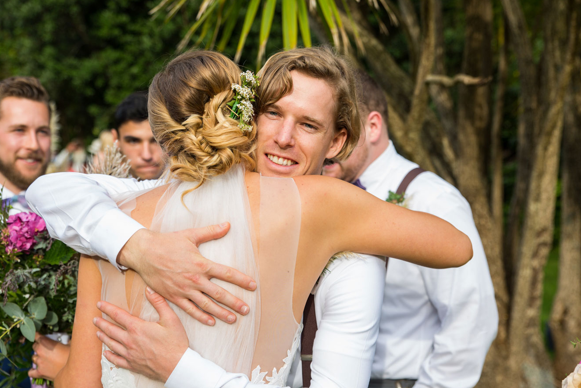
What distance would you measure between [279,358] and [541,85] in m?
4.54

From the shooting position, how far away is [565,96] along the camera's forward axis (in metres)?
5.25

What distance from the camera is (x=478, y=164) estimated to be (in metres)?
5.43

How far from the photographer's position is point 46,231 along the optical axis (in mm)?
2182

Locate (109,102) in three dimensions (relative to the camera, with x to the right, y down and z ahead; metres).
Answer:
(-4.07, -2.07, 12.06)

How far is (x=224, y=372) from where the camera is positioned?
1531mm

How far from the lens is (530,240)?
5108 millimetres

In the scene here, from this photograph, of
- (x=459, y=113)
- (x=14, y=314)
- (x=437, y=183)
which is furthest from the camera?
(x=459, y=113)

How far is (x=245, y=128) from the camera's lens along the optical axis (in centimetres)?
165

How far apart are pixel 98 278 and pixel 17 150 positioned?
7.51 feet

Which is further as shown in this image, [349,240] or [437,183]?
[437,183]

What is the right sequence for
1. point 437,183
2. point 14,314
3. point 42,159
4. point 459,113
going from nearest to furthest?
point 14,314, point 437,183, point 42,159, point 459,113

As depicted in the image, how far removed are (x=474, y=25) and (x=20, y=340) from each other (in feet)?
16.6

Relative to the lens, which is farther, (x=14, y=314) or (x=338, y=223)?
(x=14, y=314)

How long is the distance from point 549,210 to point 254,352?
167 inches

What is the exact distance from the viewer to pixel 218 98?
159cm

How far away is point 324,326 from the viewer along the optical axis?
1629 mm

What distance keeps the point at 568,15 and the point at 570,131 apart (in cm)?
136

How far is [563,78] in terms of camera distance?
4649 mm

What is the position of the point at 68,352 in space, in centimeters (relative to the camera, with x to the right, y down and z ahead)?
(-90, 64, 216)

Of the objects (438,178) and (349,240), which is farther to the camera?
(438,178)

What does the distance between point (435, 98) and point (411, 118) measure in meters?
1.27

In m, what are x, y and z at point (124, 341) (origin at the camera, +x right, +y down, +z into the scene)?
(-0.50, 0.44, 1.59)
